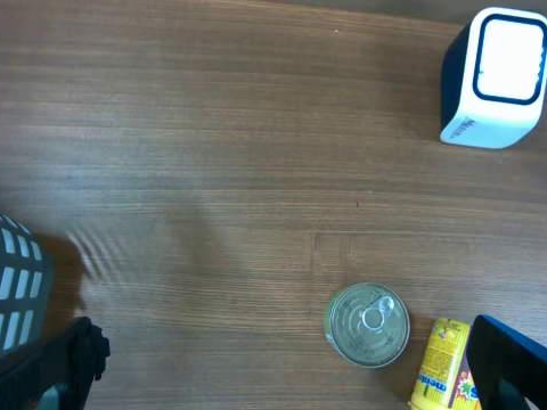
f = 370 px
How far is the spot at pixel (x=504, y=279) from where the picture was taken? Measure in centimeters. About 38.6 centimetres.
The spot at pixel (x=331, y=126) or the spot at pixel (x=271, y=365): which one is nearer the camera? The nearer one is the spot at pixel (x=271, y=365).
Say the depth of the spot at pixel (x=449, y=220). Measure in centimeters. Its depth is about 39.8 centimetres.
Depth estimate for the spot at pixel (x=259, y=186), please. Measure in centimeters. 39.5 centimetres from the camera.
Work out how far the spot at pixel (x=504, y=279) is from the spot at pixel (x=271, y=365). Measure in centimeters. Best guess: 26.2 centimetres.
Can you tell how far the spot at pixel (x=164, y=101) is from the camera? Measure in centimeters. About 41.1 centimetres from the camera.
Please report the distance between the lens and the spot at pixel (x=445, y=267). Measure in centimeters. Estimated at 38.6 centimetres.
distance the spot at pixel (x=331, y=126) and the spot at pixel (x=164, y=101)
Measure in centimeters. Close to 18.7 centimetres.
